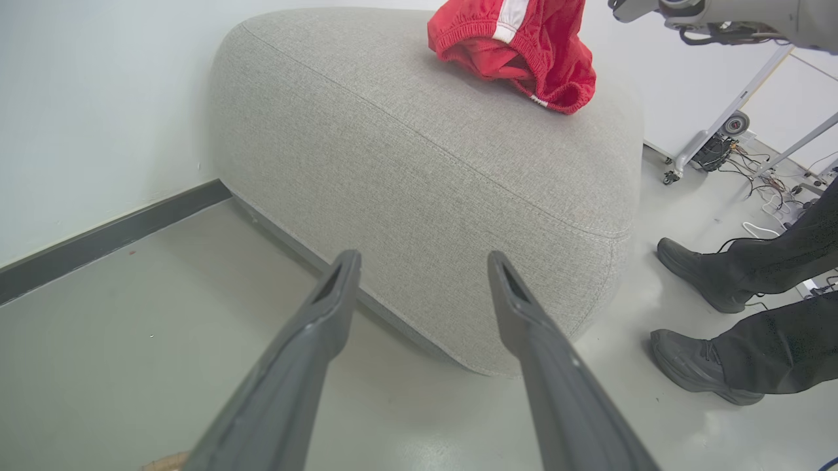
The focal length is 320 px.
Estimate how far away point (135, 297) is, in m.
0.424
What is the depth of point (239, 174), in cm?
42.4
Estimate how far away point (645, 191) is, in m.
1.259
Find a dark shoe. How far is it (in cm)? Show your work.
Pixel: (685, 355)
Edge pixels: (699, 391), (712, 346)
Span in the image = sqrt((712 - 699)**2 + (391 - 346)**2) = 47 px
Real span ~ 9.4 cm
Depth = focal length * real span / span in the image = 320 * 9.4 / 47 = 64.0 cm
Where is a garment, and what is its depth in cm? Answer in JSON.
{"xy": [510, 40], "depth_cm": 31.5}
